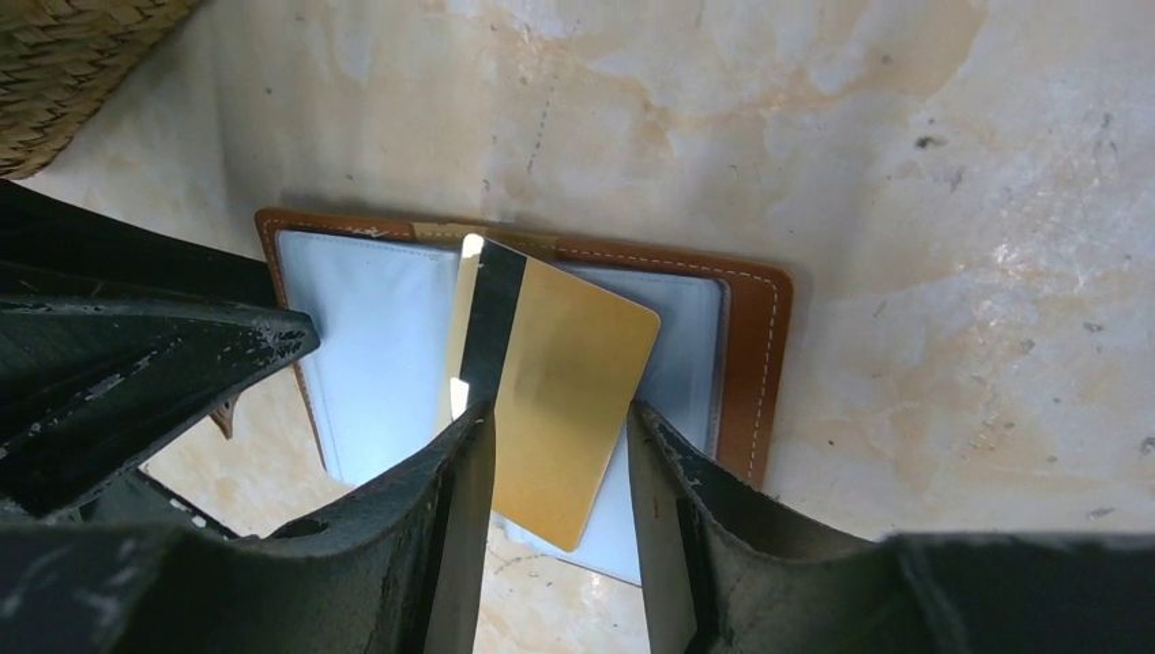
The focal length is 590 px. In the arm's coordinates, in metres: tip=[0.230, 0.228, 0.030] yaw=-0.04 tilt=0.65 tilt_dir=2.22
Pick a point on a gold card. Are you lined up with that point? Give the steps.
Gold card: at (550, 339)
Going straight down, the gripper lands at: (576, 397)
Offset right in the image ≈ -0.008 m
Offset up in the image ≈ 0.015 m
Image right, in the arm's axes = (cos(yaw), sin(yaw)) = (cos(-0.04), sin(-0.04)) = (0.999, -0.040)
Image up, in the arm's axes = (-sin(yaw), cos(yaw)) = (0.040, 0.999)
Move = offset right × image right + offset up × image up = -0.008 × (0.999, -0.040) + 0.015 × (0.040, 0.999) = (-0.007, 0.015) m
New position = tip + move = (0.230, 0.228) + (-0.007, 0.015) = (0.223, 0.243) m
Length of the move = √((-0.007)² + 0.015²) = 0.017 m
Lined up (within 0.02 m)? 0.017 < 0.02, so yes
